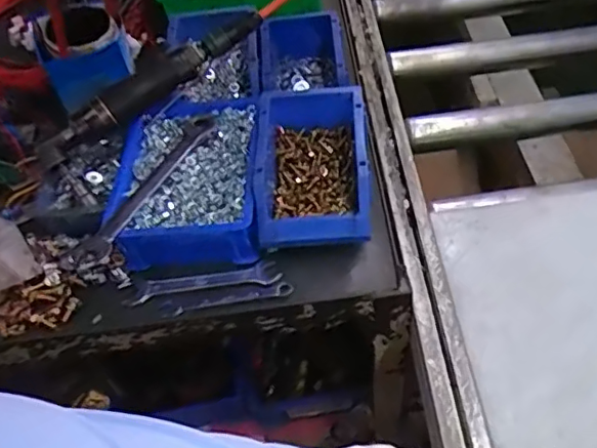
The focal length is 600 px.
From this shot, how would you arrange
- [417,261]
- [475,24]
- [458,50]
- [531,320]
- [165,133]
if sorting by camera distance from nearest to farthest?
[531,320]
[417,261]
[165,133]
[458,50]
[475,24]

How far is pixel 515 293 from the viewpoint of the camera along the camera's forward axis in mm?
566

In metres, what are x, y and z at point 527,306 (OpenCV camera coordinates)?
(0.220, 0.079, 0.556)

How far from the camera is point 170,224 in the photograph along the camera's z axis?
601mm

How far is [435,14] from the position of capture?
0.95 metres

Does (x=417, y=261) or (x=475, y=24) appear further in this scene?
(x=475, y=24)

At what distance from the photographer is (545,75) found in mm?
1041

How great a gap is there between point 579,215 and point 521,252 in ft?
0.26

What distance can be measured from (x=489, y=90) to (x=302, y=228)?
671 mm

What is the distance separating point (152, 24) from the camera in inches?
33.55

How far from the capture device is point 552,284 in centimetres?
56.3

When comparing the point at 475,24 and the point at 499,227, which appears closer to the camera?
the point at 499,227

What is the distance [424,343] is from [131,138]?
0.38 metres

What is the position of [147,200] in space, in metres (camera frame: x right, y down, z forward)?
(-0.148, -0.023, 0.609)

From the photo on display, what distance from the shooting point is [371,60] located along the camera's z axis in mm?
806

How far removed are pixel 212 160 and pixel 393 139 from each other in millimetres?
223

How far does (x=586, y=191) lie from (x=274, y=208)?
0.34 metres

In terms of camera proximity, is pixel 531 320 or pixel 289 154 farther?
pixel 289 154

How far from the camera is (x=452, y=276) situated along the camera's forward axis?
23.25 inches

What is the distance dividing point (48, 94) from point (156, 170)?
10.05 inches

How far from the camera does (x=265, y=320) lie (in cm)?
58.7

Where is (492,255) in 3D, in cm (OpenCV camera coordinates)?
(19.9, 3.3, 60.0)

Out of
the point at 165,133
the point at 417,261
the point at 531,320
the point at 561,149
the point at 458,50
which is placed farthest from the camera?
the point at 561,149
